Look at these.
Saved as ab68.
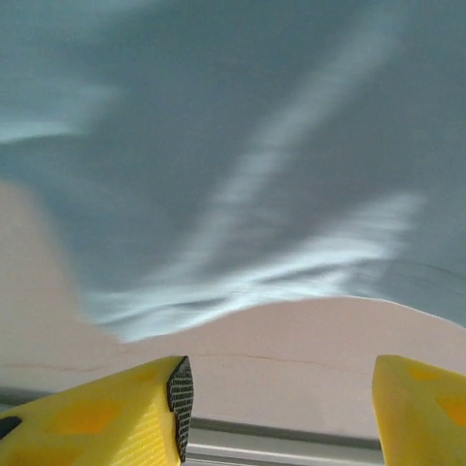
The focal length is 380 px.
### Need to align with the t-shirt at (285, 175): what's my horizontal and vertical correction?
right: 0.001 m / up: 0.033 m

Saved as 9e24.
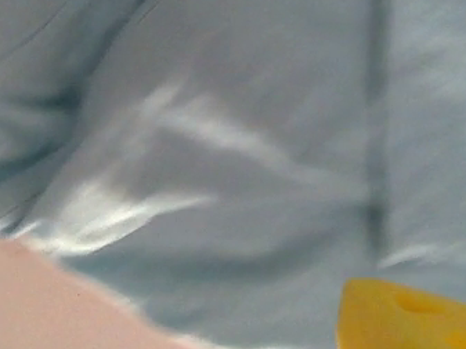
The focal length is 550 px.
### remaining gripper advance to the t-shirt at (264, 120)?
roughly 0.091 m

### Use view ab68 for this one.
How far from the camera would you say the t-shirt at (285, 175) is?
roughly 0.130 m

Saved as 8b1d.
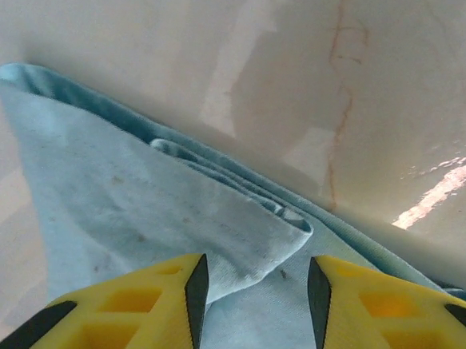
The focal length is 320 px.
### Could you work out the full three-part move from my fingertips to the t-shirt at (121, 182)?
left: 0.050 m / up: 0.013 m / forward: 0.028 m

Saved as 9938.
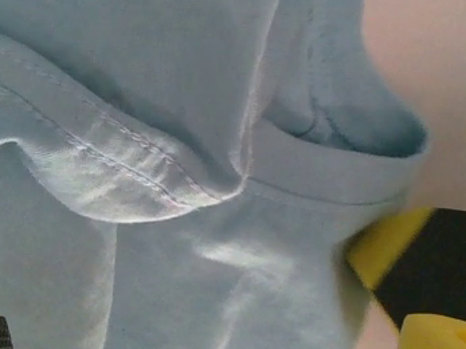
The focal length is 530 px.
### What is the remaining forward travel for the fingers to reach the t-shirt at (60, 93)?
roughly 0.029 m

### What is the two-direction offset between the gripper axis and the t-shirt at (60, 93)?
left: 0.028 m / up: 0.036 m

